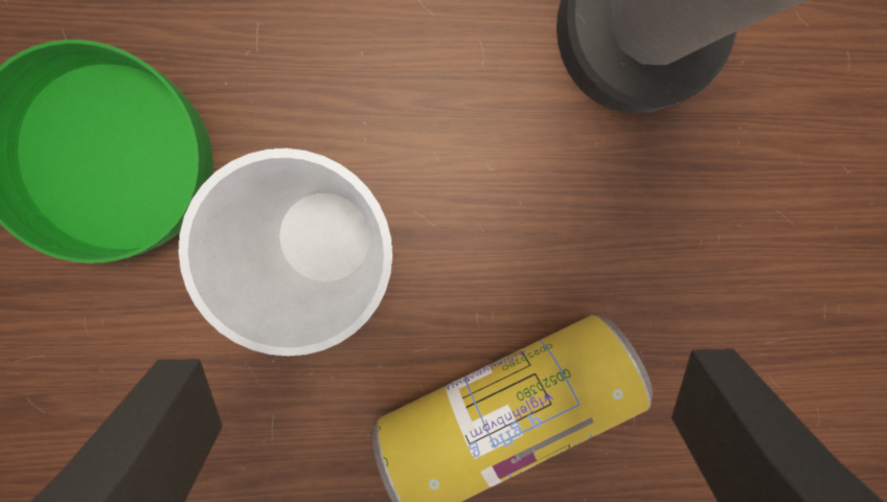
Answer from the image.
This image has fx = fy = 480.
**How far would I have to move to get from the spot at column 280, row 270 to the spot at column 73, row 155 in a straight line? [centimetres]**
12cm

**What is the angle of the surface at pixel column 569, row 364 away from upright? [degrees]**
44°

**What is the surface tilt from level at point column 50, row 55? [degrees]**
86°

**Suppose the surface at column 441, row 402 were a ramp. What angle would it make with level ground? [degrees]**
73°

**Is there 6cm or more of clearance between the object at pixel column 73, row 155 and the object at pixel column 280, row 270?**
No

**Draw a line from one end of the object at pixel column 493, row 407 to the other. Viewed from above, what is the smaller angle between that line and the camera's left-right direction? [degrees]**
25°

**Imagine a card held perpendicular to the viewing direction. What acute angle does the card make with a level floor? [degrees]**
7°

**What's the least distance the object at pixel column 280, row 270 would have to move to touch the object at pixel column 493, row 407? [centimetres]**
6cm

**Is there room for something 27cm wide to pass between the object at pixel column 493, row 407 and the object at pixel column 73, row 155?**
No

